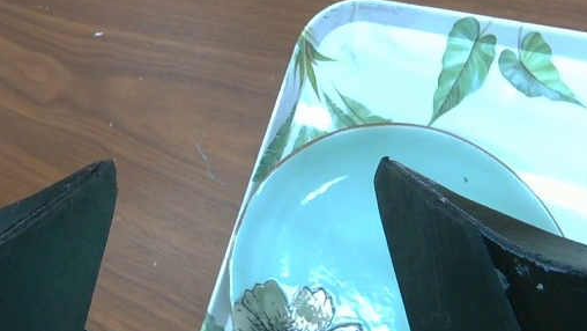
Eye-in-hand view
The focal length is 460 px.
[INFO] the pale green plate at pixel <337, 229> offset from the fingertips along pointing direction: 5.0 centimetres.
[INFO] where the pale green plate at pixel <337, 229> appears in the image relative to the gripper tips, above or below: Below.
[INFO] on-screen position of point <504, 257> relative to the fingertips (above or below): Below.
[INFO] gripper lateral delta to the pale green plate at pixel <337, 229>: Right: 6.0 centimetres.
